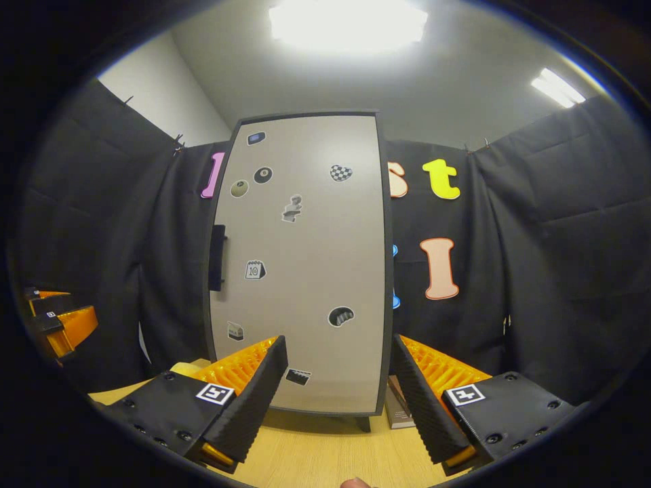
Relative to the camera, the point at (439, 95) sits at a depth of 160.2 centimetres.
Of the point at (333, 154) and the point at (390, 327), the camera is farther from the point at (333, 154).
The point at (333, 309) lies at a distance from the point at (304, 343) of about 9.9 centimetres.
